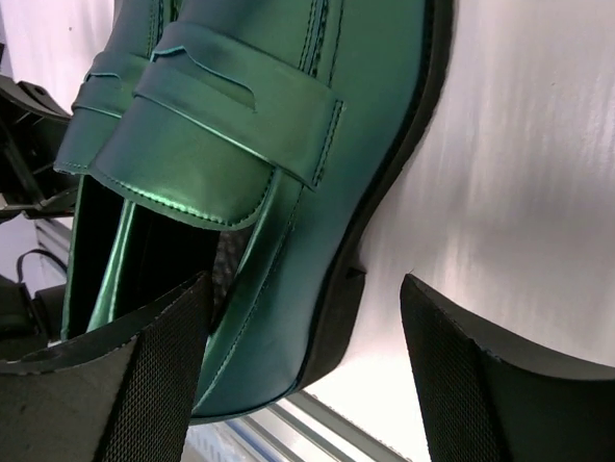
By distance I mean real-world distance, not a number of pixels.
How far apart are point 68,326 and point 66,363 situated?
13.2cm

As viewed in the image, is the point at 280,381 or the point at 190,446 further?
the point at 190,446

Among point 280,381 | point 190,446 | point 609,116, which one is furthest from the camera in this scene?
point 190,446

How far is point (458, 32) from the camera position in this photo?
0.15 meters

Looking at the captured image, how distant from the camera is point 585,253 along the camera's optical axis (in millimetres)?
131

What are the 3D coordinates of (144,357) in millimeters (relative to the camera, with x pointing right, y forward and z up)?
(-37, 91, -28)

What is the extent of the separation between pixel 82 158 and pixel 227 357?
0.10 meters

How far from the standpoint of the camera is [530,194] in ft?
0.46

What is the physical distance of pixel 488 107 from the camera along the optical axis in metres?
0.14

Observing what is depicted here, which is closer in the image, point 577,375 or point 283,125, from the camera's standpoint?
point 577,375

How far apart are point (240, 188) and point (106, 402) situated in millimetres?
72

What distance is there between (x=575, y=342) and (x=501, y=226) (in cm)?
4.7

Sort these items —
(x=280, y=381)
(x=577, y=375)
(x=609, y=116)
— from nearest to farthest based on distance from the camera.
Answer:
1. (x=577, y=375)
2. (x=609, y=116)
3. (x=280, y=381)

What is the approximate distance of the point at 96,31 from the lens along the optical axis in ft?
1.23

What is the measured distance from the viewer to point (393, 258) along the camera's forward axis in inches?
7.31

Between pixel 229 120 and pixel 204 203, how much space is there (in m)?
0.03

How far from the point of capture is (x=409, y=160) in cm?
17.1

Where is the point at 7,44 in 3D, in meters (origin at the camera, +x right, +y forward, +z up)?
(-0.448, 0.613, 0.279)

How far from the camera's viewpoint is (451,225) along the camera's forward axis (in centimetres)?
16.3

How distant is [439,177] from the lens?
16.2cm

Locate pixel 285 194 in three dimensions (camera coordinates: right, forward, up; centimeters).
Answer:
(-0.7, 13.7, 1.2)

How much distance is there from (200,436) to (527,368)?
38.0 centimetres
